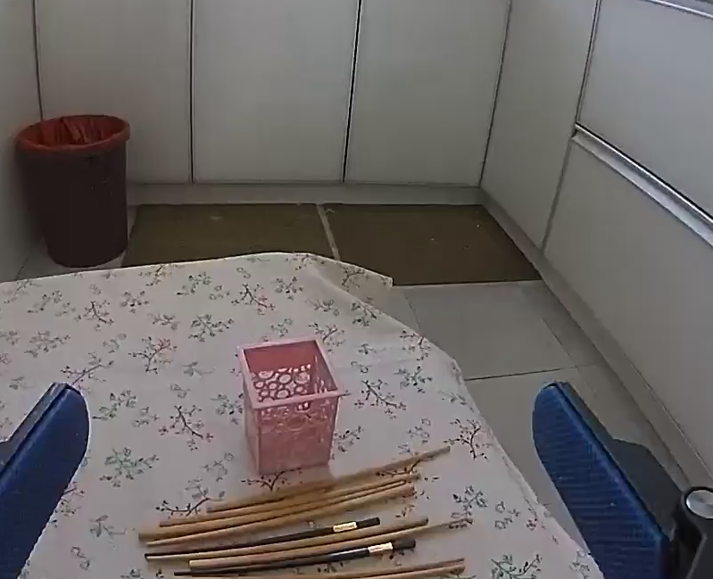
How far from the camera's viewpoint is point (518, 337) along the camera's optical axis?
109.8 centimetres

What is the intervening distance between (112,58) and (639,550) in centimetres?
134.5

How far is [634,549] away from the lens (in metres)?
0.076

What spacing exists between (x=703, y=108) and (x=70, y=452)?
2.944 feet

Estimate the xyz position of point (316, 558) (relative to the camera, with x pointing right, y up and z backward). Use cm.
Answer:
(-2.8, -21.6, -40.4)

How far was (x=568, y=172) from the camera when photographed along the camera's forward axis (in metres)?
1.089

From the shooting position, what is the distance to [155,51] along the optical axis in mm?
1135

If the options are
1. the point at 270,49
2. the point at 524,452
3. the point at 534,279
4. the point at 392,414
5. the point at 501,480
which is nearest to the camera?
the point at 501,480

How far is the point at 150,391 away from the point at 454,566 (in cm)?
34.2

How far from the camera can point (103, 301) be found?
2.080 feet

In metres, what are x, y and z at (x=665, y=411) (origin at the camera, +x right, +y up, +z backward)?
(0.529, -0.218, -0.822)

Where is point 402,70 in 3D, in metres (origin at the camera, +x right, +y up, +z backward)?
(0.121, 0.540, -1.286)

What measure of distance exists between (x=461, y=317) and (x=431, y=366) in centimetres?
54.2

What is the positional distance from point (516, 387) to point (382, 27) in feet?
2.854

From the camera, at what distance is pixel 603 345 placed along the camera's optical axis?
104.3 cm

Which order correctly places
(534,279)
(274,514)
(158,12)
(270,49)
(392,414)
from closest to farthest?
1. (274,514)
2. (392,414)
3. (158,12)
4. (270,49)
5. (534,279)

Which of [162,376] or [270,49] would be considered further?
[270,49]

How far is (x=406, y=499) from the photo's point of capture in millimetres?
467

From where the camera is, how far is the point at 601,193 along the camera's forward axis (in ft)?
3.231

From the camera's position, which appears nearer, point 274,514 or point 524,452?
point 274,514

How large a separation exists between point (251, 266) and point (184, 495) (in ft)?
1.159

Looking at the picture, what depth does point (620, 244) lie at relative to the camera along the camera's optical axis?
939 millimetres

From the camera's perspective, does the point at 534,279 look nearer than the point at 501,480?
No
